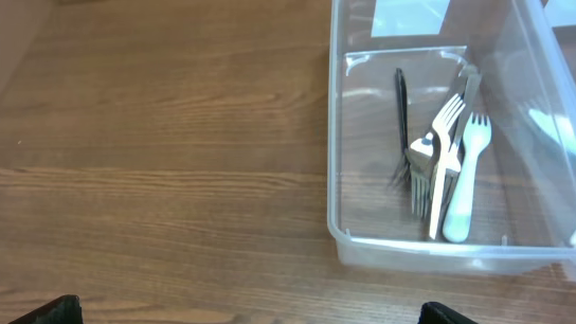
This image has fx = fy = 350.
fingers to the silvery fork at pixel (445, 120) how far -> Approximately 366 mm.
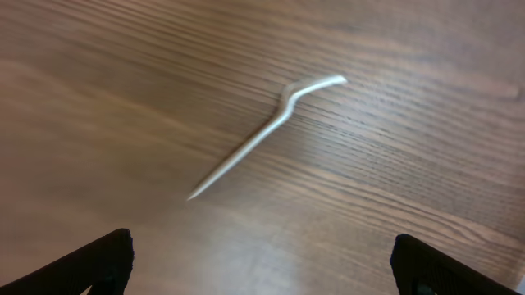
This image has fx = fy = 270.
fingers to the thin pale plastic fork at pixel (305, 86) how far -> Approximately 160 mm.
